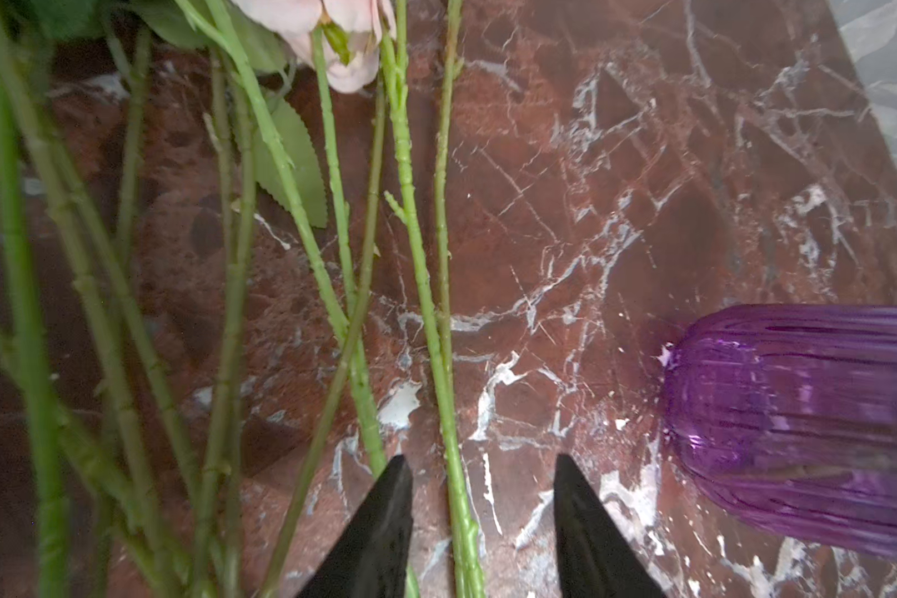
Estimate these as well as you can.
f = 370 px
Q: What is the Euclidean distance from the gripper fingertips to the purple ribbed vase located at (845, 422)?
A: About 151 mm
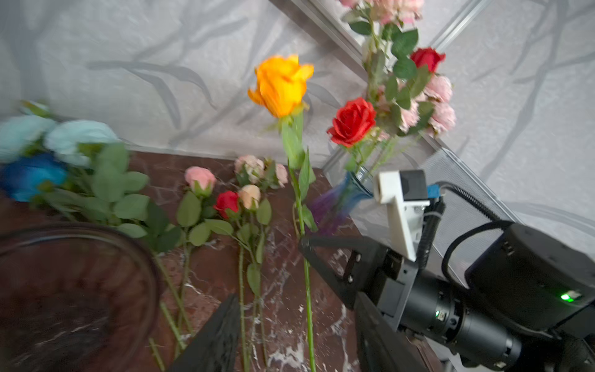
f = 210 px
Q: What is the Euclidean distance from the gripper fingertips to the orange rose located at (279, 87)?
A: About 210 mm
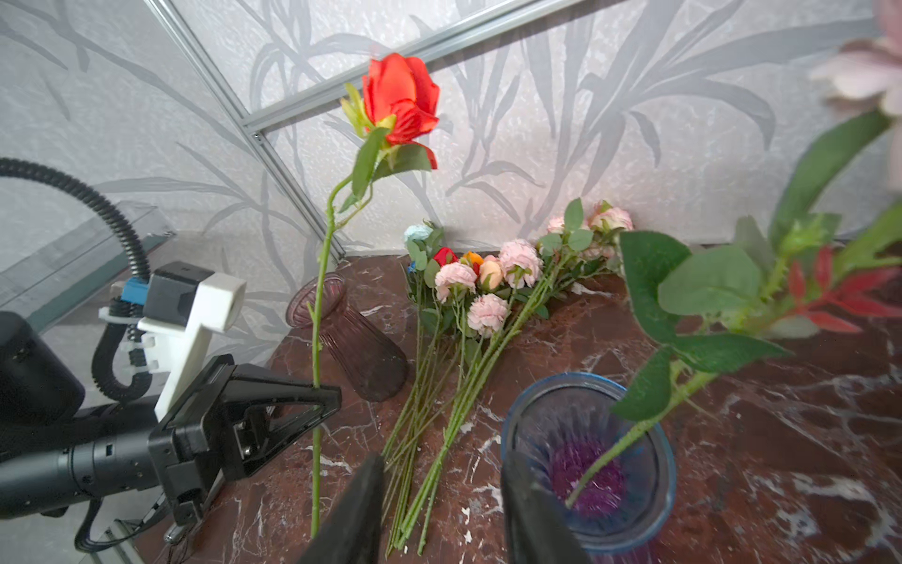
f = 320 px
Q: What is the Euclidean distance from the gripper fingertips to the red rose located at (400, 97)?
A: About 224 mm
